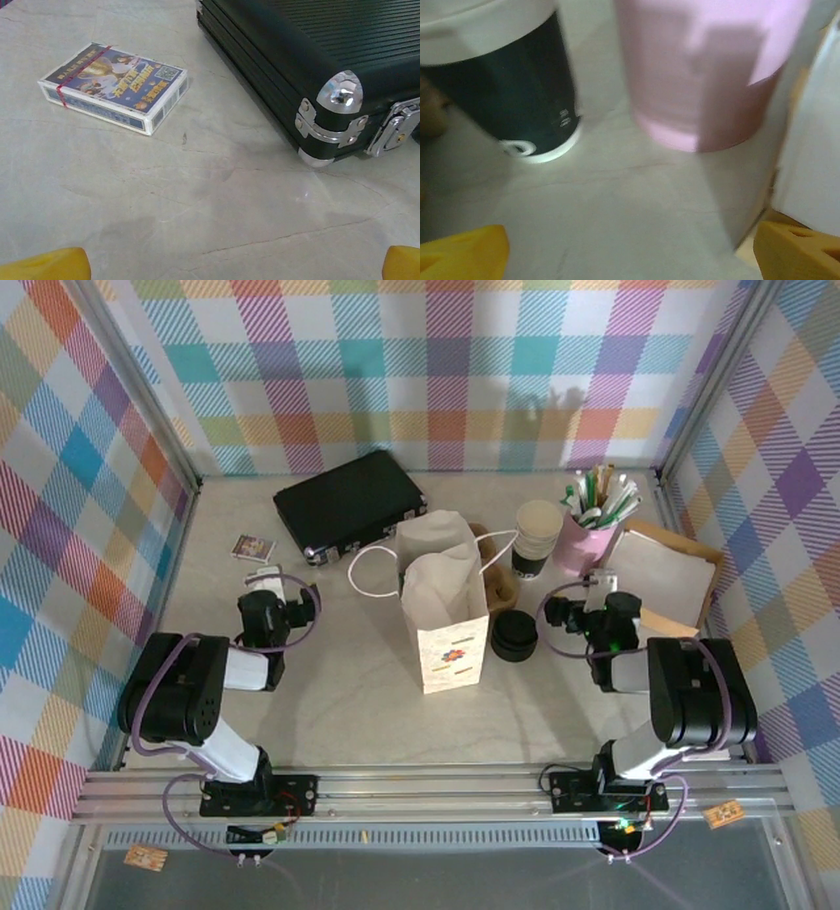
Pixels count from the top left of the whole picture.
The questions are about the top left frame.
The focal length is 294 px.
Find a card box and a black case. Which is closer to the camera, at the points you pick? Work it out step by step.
Card box: at (114, 85), depth ≈ 20.6 cm
Black case: at (334, 33), depth ≈ 17.2 cm
Depths: 17.2 < 20.6
Closer: black case
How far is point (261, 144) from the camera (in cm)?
20.5
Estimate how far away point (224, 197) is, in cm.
17.5
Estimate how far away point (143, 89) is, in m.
0.21
